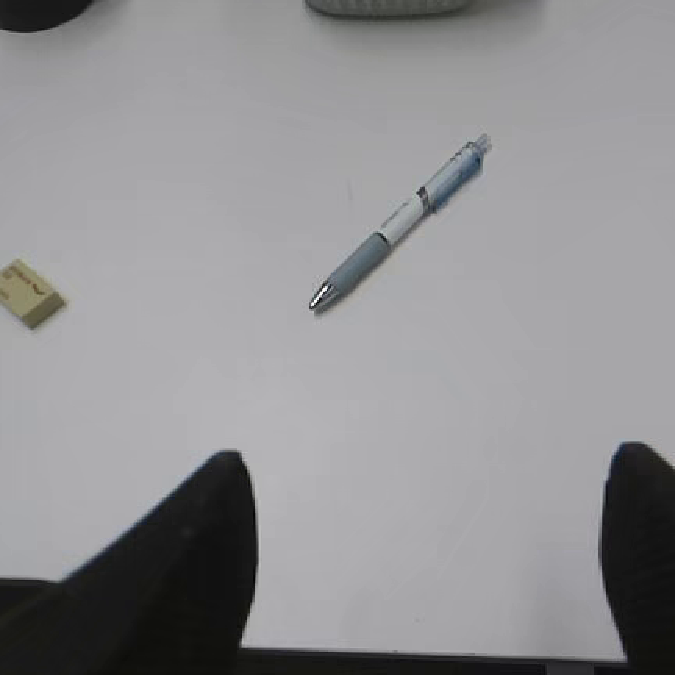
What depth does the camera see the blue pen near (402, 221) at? 39.8 cm.
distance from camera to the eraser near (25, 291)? 37.7 cm.
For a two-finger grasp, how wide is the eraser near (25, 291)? 2.3 cm.
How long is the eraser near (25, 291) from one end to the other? 3.4 cm.
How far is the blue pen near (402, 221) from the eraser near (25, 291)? 18.7 cm.
